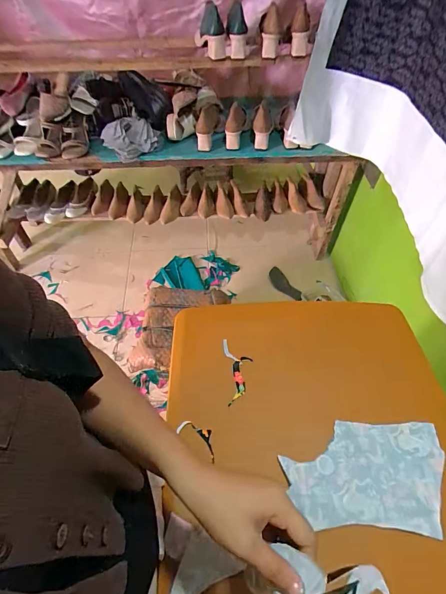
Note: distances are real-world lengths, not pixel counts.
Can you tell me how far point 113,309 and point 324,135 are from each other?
1108mm

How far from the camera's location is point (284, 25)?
1048 millimetres

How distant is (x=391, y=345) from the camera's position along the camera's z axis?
0.761 m

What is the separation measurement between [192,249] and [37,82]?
0.875 meters

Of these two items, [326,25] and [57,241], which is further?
[57,241]

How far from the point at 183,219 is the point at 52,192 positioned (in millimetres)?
620

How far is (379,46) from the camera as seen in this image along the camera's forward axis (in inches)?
37.93

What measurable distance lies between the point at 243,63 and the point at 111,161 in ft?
1.739

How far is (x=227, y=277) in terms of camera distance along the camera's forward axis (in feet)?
5.226

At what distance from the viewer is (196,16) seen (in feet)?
3.927

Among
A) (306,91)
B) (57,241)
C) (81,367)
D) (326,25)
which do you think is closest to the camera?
(81,367)

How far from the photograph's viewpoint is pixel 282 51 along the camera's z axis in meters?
1.098

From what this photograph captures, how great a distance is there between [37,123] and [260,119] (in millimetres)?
765

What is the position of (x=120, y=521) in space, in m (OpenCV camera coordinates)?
(-0.097, 0.213, 0.315)

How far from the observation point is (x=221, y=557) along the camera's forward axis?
42.2 centimetres

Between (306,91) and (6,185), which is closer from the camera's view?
(306,91)

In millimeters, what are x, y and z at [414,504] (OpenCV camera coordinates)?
(278, 302, 483)

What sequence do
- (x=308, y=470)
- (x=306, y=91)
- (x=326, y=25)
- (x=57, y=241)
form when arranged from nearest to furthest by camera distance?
1. (x=308, y=470)
2. (x=326, y=25)
3. (x=306, y=91)
4. (x=57, y=241)

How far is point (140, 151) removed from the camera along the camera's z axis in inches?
44.83

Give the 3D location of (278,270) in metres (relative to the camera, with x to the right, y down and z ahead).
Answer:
(0.252, -0.119, 1.504)

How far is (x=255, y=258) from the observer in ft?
5.199

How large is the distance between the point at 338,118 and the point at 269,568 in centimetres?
124.7
